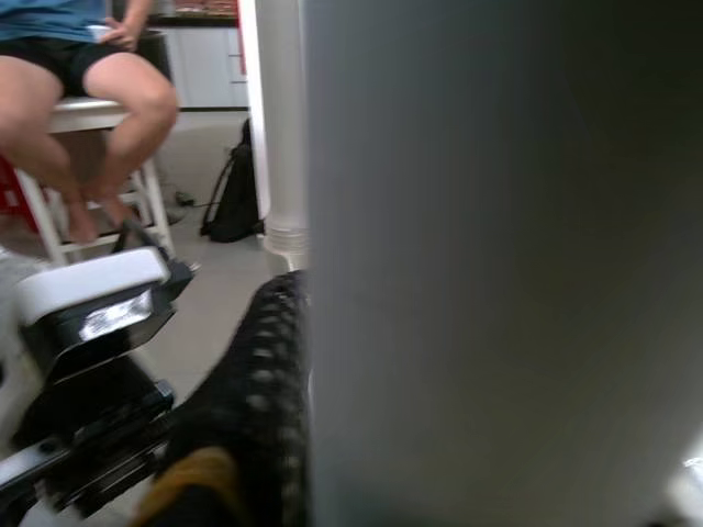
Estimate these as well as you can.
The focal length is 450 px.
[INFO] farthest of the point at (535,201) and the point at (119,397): point at (119,397)
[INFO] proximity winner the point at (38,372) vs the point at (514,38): point at (514,38)
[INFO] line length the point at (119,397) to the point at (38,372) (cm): 2.8
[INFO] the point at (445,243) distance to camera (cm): 5.1
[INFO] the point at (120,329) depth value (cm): 13.4
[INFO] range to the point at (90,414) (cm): 14.7
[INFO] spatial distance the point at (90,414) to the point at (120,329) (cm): 3.7
